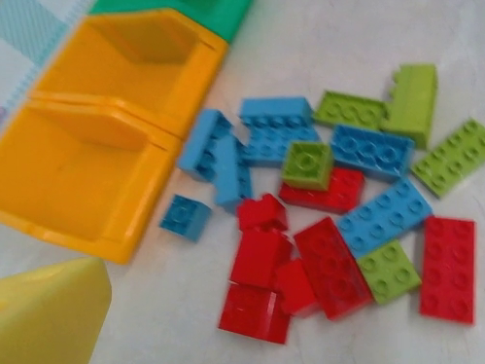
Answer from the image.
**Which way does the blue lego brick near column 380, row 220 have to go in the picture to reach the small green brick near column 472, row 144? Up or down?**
Up

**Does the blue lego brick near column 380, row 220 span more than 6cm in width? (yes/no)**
No

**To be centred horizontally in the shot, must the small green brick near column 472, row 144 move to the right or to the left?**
Left

